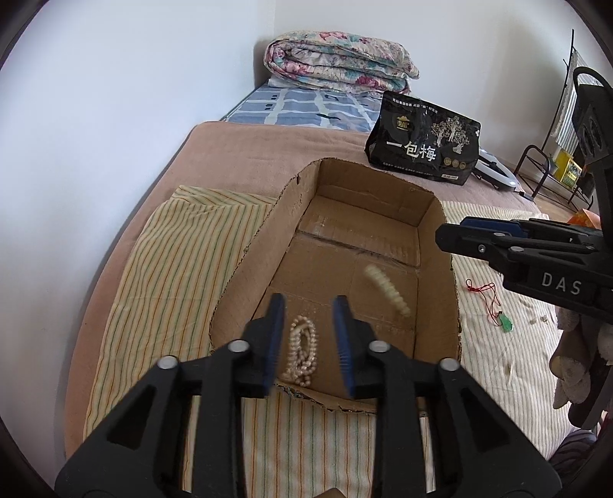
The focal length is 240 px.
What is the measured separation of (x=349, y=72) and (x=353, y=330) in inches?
45.74

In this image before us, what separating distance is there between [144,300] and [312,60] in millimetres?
1101

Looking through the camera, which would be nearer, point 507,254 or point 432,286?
point 507,254

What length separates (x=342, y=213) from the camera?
0.304 m

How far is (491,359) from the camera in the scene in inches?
7.12

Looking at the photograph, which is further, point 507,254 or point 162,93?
point 162,93

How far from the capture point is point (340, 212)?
0.305 metres

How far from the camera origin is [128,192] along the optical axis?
0.279m

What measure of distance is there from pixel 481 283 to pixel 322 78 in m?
1.049

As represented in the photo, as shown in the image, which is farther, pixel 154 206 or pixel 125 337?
pixel 154 206

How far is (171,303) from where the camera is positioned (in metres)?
0.199

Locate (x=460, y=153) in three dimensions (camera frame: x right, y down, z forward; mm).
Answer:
(312, -179, 383)

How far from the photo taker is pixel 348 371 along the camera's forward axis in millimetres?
69

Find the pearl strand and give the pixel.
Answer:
(303, 354)

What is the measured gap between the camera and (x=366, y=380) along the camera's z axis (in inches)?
2.47

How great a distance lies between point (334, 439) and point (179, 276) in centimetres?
21.4

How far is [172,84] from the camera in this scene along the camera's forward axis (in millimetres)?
324

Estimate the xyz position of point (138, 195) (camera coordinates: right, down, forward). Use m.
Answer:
(-0.275, -0.074, 0.307)

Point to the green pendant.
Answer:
[507, 322]
